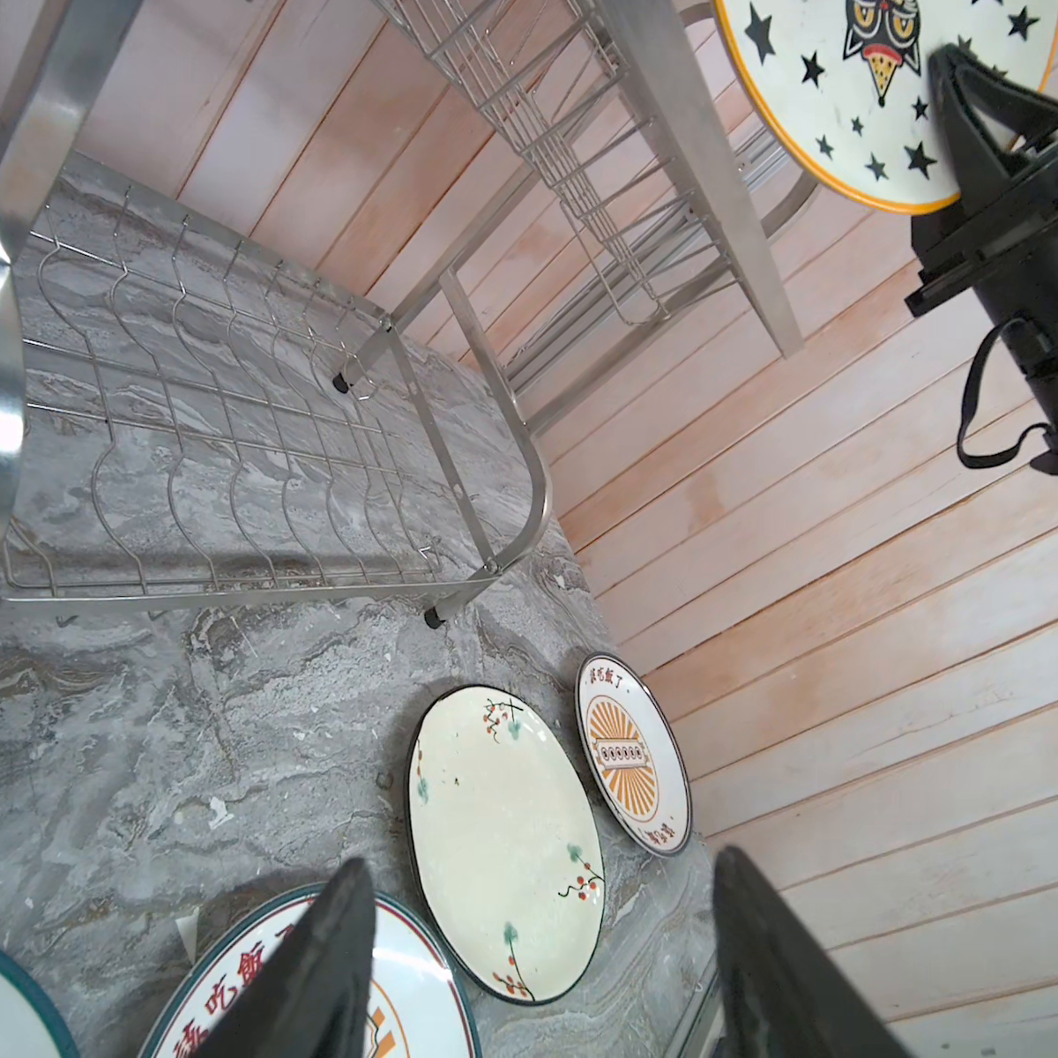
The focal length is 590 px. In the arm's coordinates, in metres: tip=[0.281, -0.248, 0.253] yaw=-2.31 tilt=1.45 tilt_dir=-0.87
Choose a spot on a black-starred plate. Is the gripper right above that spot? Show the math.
Black-starred plate: pixel (834, 71)
Spot straight below the gripper: below the picture
Gap right in the picture ≈ 0.010 m
Gap up in the picture ≈ 0.259 m
Picture right, in the arm's axes = (cos(yaw), sin(yaw)) = (cos(-2.31), sin(-2.31)) = (-0.674, -0.739)
Picture up, in the arm's axes = (-sin(yaw), cos(yaw)) = (0.739, -0.674)
Move = gap right * picture right + gap up * picture up = 0.010 * (-0.674, -0.739) + 0.259 * (0.739, -0.674) = (0.185, -0.182) m
Goal = tip + move = (0.281, -0.248) + (0.185, -0.182) = (0.466, -0.430) m
Distance to move = sqrt(0.185^2 + (-0.182)^2) = 0.260 m
Lined up (within 0.02 m)? 0.260 >= 0.02, so no
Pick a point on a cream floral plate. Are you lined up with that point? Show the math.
Cream floral plate: pixel (499, 806)
Spot straight below the gripper: below the picture
Gap right in the picture ≈ 0.204 m
Gap up in the picture ≈ 0.193 m
Picture right, in the arm's axes = (cos(yaw), sin(yaw)) = (cos(-2.31), sin(-2.31)) = (-0.674, -0.739)
Picture up, in the arm's axes = (-sin(yaw), cos(yaw)) = (0.739, -0.674)
Move = gap right * picture right + gap up * picture up = 0.204 * (-0.674, -0.739) + 0.193 * (0.739, -0.674) = (0.005, -0.281) m
Goal = tip + move = (0.281, -0.248) + (0.005, -0.281) = (0.286, -0.529) m
Distance to move = sqrt(0.005^2 + (-0.281)^2) = 0.281 m
Lined up (within 0.02 m)? 0.281 >= 0.02, so no
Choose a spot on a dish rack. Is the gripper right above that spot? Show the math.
Dish rack: pixel (140, 350)
Spot straight below the gripper: below the picture
Gap right in the picture ≈ -0.149 m
Gap up in the picture ≈ 0.334 m
Picture right, in the arm's axes = (cos(yaw), sin(yaw)) = (cos(-2.31), sin(-2.31)) = (-0.674, -0.739)
Picture up, in the arm's axes = (-sin(yaw), cos(yaw)) = (0.739, -0.674)
Move = gap right * picture right + gap up * picture up = -0.149 * (-0.674, -0.739) + 0.334 * (0.739, -0.674) = (0.347, -0.115) m
Goal = tip + move = (0.281, -0.248) + (0.347, -0.115) = (0.628, -0.363) m
Distance to move = sqrt(0.347^2 + (-0.115)^2) = 0.366 m
Lined up (within 0.02 m)? 0.366 >= 0.02, so no
